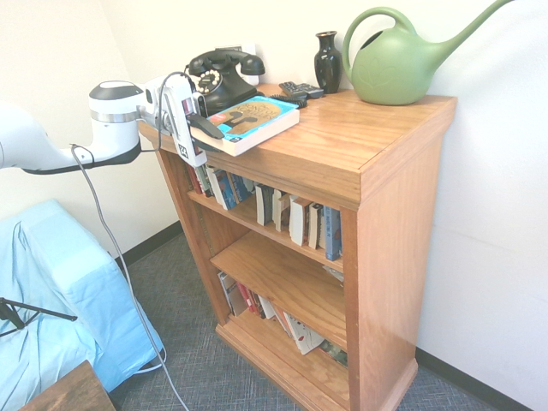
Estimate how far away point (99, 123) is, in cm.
71.0
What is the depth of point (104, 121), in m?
0.704
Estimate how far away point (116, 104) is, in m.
0.693
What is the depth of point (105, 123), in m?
0.708
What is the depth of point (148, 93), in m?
0.690
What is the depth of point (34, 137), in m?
0.565
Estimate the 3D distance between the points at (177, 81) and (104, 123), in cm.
19.8
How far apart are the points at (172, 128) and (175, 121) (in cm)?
3.7
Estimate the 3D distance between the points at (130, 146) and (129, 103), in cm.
9.7
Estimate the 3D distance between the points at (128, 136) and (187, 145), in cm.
13.9
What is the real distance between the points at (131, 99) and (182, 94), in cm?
14.4
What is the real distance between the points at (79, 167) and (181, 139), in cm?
21.1
